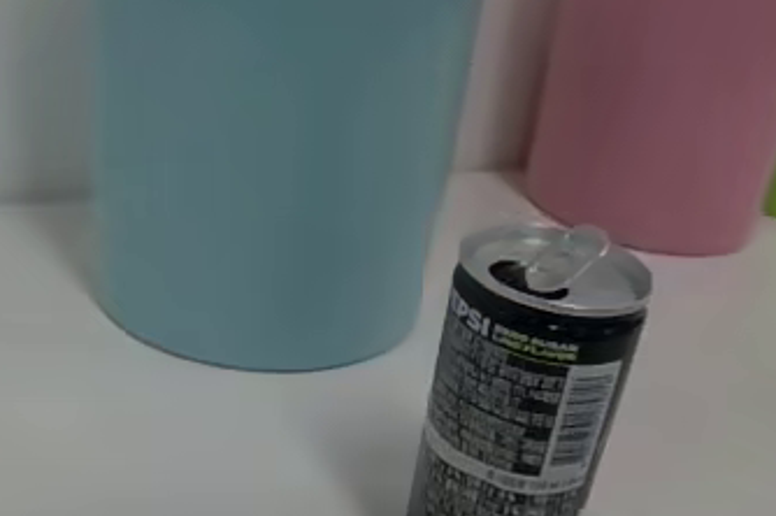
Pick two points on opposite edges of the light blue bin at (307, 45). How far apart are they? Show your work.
Real size ≈ 13.9 cm
Edge pixels: (96, 6), (466, 75)
Size in pixels = sqrt((466 - 96)^2 + (75 - 6)^2) = 376 px
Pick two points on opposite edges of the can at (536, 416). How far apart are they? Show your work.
Real size ≈ 5.0 cm
Edge pixels: (432, 385), (606, 437)
Size in pixels = sqrt((606 - 432)^2 + (437 - 385)^2) = 182 px
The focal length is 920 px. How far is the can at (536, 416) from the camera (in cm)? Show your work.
Distance = focal length * real size / size in pixels = 920 * 5.0 / 182 = 25.3 cm
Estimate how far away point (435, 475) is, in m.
0.263
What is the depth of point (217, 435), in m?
0.334
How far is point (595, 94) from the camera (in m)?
0.527
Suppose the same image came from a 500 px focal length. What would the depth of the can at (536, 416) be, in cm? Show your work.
Distance = focal length * real size / size in pixels = 500 * 5.0 / 182 = 13.7 cm
